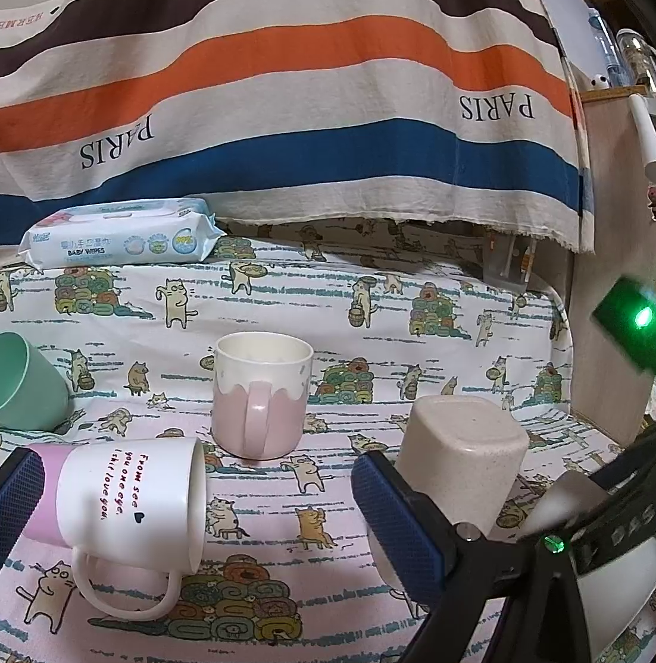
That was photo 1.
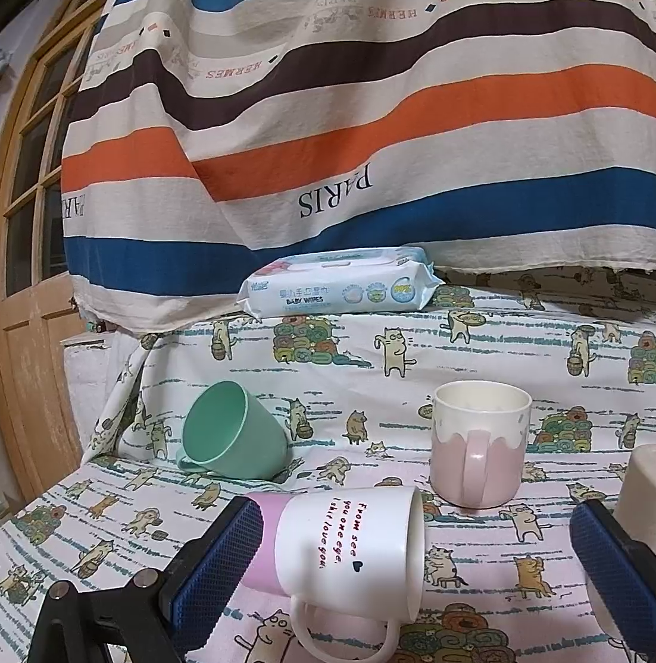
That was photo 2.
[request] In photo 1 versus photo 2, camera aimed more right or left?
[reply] right
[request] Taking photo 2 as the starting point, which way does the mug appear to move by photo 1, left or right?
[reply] left
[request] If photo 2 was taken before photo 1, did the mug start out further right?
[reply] yes
